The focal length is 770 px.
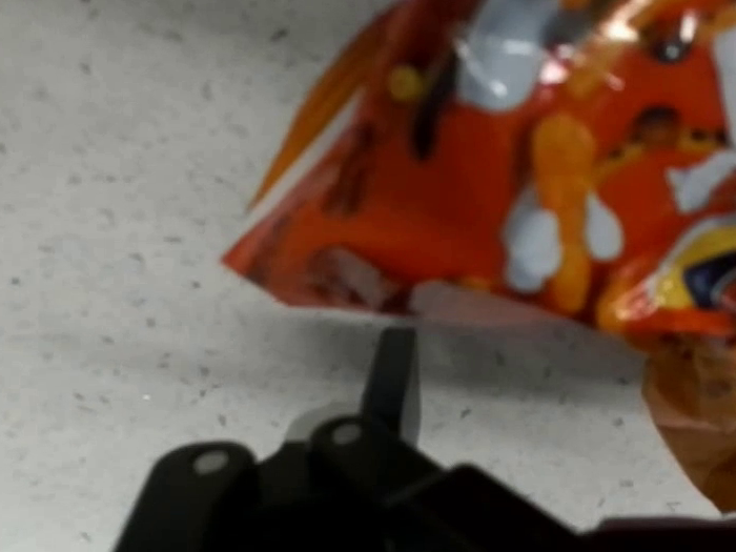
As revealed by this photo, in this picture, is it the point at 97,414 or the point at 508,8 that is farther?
the point at 97,414

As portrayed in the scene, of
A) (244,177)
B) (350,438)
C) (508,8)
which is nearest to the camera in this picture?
(508,8)

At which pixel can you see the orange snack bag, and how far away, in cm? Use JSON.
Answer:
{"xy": [673, 161], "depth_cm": 8.0}

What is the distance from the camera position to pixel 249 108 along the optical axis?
0.140 m

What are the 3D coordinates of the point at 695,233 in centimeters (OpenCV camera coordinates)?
(3.7, -0.5, 8.4)

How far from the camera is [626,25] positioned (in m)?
0.074

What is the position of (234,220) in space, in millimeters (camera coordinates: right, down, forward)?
(-25, -11, 155)

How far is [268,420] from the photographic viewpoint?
187 mm

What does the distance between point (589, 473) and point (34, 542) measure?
157mm

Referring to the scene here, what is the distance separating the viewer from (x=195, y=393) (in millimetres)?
186

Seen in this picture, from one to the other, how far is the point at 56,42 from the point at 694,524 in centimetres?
12.7

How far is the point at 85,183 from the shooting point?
6.16 inches

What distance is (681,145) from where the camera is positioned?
79 millimetres

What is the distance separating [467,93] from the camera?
79 millimetres

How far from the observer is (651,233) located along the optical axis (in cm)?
8.4

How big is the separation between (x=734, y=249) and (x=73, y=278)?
0.135 meters

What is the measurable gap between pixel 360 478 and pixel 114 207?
0.081 meters

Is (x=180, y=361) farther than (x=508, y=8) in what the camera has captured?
Yes
